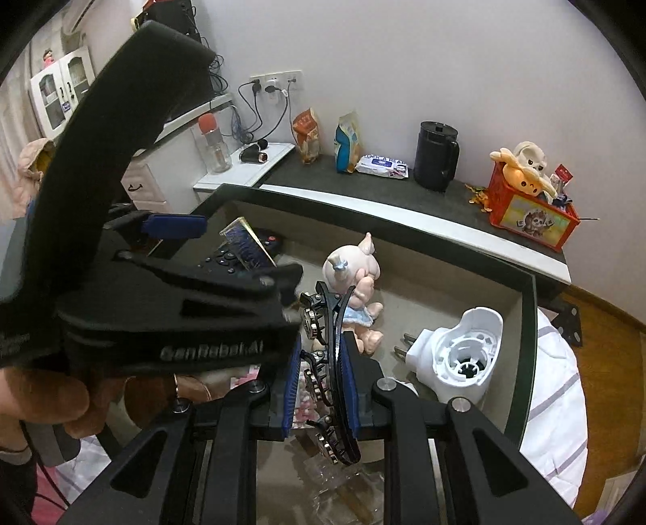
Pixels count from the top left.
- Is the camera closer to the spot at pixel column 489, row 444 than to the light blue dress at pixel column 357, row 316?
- Yes
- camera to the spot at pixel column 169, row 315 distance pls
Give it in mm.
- Approximately 61 mm
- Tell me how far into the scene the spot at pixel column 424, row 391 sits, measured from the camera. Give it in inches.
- Approximately 5.7 in
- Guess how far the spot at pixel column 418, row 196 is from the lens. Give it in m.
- Approximately 0.770 m
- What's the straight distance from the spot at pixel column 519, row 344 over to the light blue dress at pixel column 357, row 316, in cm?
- Approximately 11.3 cm
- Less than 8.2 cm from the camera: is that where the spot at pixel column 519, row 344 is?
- No
